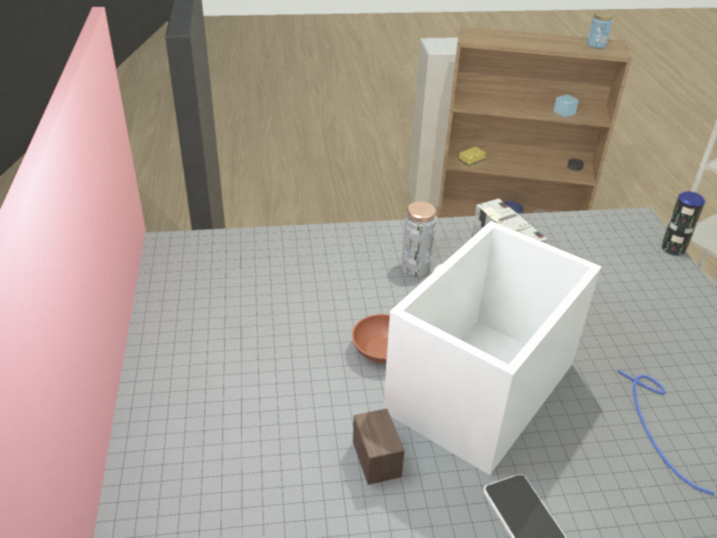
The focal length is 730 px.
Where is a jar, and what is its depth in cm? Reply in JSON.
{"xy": [418, 238], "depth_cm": 141.7}
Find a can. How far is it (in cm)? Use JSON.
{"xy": [683, 222], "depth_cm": 151.2}
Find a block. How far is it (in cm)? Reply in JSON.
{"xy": [377, 446], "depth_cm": 106.6}
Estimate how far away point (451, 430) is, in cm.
111.5
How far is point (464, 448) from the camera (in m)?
1.116
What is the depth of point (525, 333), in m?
1.317
